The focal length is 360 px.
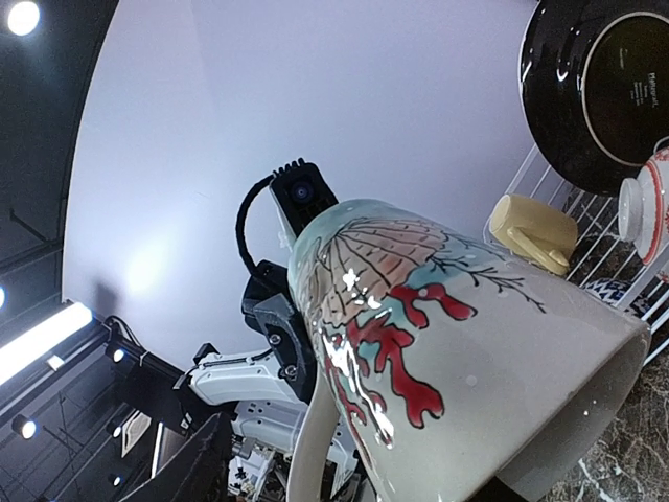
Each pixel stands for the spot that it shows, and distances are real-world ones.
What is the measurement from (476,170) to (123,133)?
65.8cm

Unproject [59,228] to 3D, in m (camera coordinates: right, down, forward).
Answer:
(-2.385, -0.209, 2.604)

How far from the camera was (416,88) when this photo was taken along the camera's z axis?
20.32 inches

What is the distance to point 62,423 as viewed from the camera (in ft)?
10.863

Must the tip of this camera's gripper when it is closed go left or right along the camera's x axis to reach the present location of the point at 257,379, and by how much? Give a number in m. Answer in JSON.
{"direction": "left", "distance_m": 0.078}

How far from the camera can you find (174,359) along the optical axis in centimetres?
76.1

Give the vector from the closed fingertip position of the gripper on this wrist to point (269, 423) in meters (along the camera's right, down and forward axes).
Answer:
(-0.079, 0.191, 0.372)

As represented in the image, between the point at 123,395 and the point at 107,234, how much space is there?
45.8cm

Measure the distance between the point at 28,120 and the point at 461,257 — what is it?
298.5 cm

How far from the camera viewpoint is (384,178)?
568 mm

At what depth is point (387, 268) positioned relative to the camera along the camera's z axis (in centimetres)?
10.5

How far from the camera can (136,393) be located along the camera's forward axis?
2.730 feet

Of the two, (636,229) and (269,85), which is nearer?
(636,229)

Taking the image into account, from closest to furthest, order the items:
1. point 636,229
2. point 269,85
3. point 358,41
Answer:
point 636,229 → point 358,41 → point 269,85

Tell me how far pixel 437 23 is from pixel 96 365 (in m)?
5.180

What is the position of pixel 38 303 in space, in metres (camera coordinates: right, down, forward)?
(-2.638, 0.478, 2.545)

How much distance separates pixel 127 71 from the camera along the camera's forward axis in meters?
0.568

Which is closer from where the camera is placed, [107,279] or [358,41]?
[358,41]

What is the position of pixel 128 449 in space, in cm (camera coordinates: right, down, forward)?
(-304.9, 305.5, 439.8)

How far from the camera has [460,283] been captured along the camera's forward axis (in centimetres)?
8.6

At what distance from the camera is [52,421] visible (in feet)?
10.383

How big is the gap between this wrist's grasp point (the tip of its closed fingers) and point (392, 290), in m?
0.045

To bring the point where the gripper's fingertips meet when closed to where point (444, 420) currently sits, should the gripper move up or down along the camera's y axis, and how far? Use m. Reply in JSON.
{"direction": "up", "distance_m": 0.018}

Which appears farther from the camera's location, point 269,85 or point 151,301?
point 151,301

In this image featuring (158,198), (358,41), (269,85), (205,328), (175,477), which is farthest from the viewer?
(205,328)

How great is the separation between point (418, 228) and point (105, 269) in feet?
2.642
